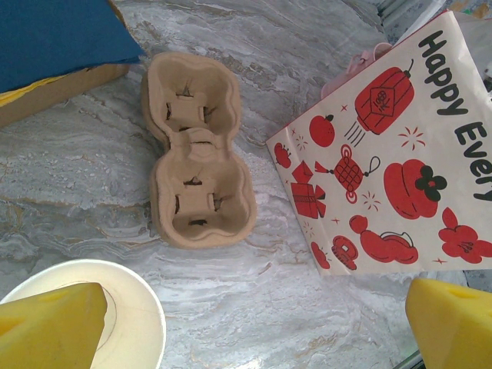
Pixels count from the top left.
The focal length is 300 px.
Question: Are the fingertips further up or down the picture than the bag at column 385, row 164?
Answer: down

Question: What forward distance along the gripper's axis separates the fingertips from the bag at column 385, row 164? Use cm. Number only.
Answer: 20.4

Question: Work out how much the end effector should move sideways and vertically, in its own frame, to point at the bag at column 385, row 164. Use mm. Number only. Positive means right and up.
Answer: 128, -36

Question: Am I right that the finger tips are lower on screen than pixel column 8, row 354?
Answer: no

